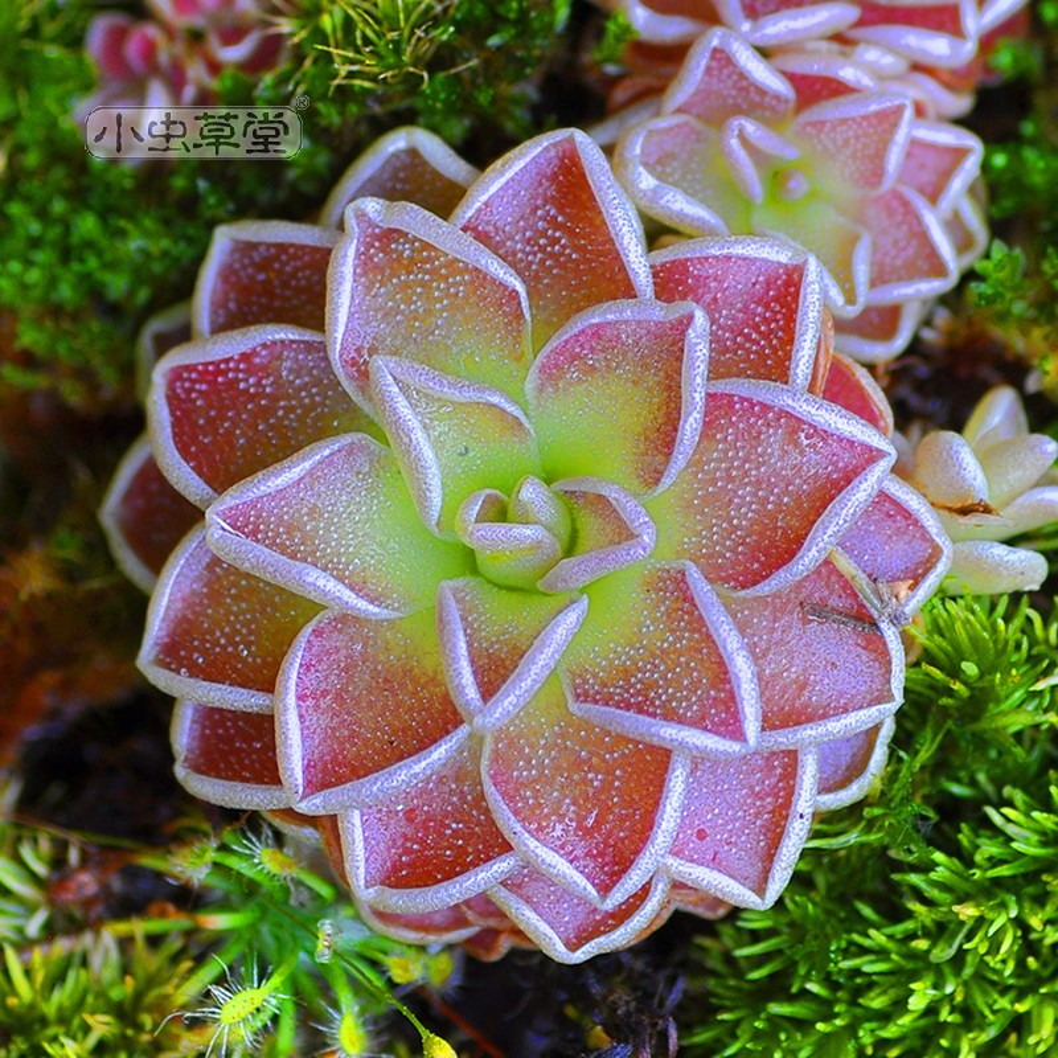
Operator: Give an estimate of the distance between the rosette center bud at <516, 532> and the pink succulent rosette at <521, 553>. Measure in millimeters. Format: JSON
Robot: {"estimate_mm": 3}
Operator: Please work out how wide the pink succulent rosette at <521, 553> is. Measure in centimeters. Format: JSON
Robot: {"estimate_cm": 5.9}
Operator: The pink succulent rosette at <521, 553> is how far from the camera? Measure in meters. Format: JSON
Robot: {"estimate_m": 0.130}
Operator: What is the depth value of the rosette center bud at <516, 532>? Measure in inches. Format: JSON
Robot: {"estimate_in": 5.0}
